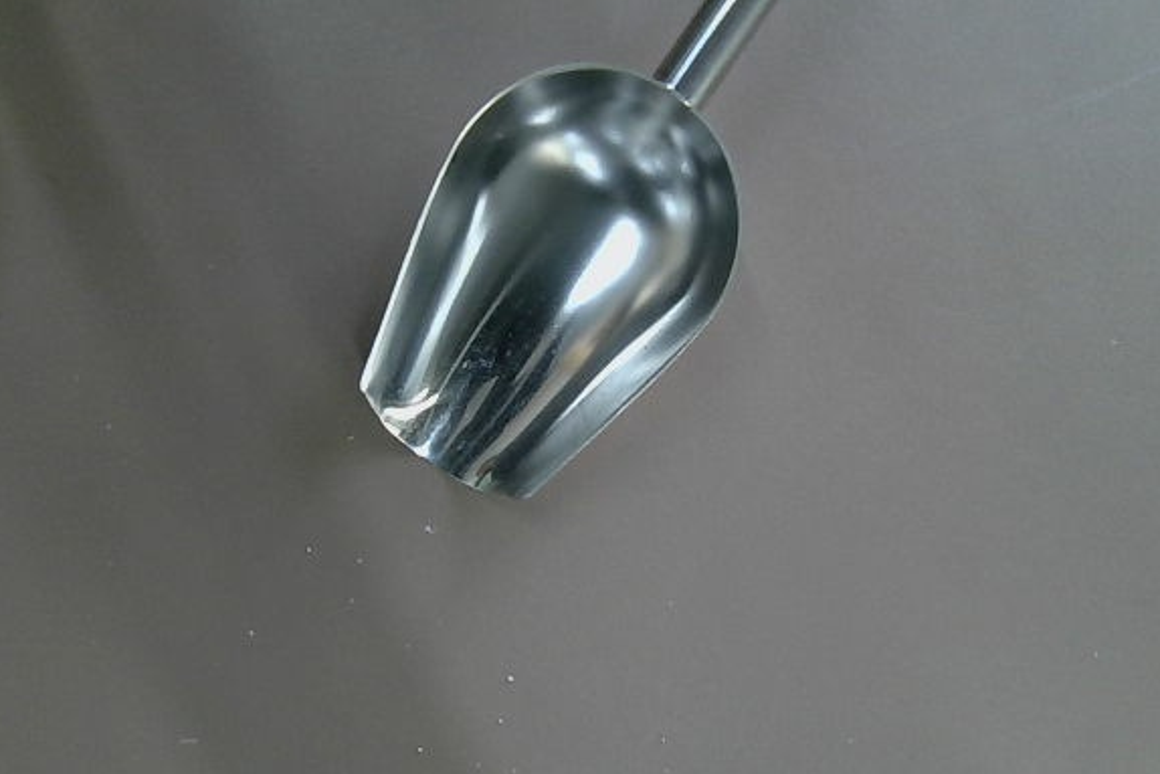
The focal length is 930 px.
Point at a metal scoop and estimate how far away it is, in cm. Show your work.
Pixel: (554, 273)
Edge pixels: (454, 146), (734, 258)
Size in the image = √((734 - 454)² + (258 - 146)²) = 302 px
Physical size ≈ 9.4 cm
Distance from the camera = focal length × physical size / size in the image = 930 × 9.4 / 302 = 28.9 cm
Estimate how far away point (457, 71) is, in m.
0.326
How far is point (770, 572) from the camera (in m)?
0.342
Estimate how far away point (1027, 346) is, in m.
0.337
